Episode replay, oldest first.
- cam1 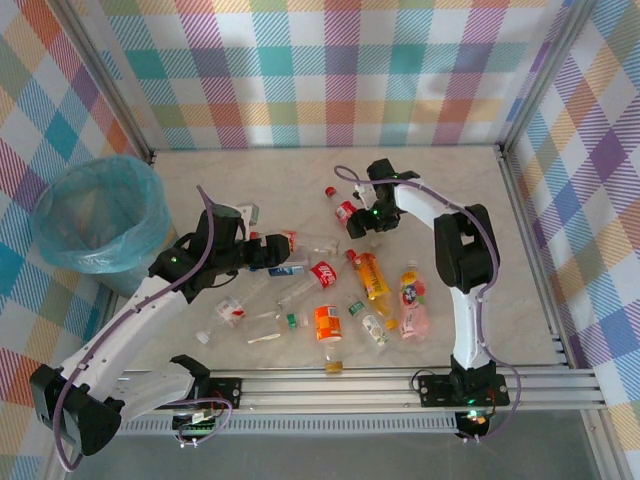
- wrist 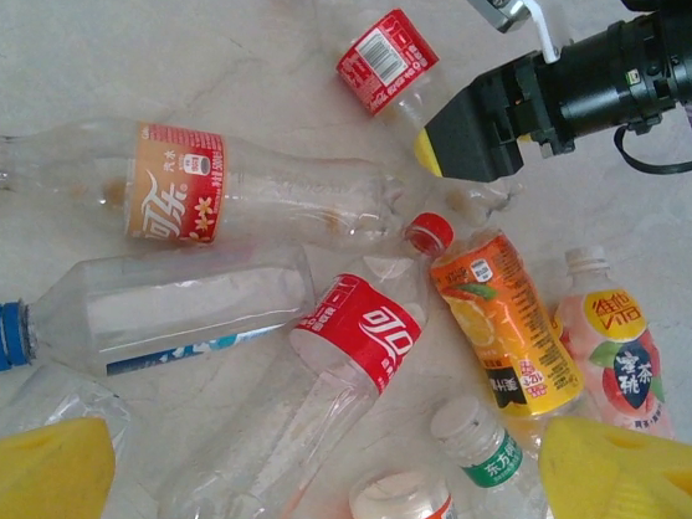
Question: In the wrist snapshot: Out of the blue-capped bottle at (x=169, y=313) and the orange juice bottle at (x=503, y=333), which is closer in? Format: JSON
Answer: {"answer": "blue-capped bottle"}

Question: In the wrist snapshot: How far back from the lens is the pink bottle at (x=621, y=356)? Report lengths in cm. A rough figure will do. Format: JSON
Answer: {"answer_cm": 37}

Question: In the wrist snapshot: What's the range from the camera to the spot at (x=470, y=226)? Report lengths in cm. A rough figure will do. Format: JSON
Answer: {"answer_cm": 40}

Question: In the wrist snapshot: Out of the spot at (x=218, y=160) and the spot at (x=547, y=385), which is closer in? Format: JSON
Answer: {"answer": "spot at (x=218, y=160)"}

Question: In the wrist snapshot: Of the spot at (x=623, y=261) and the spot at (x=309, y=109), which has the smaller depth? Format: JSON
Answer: {"answer": "spot at (x=309, y=109)"}

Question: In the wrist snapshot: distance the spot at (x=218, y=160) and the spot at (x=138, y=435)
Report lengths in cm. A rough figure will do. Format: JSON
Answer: {"answer_cm": 15}

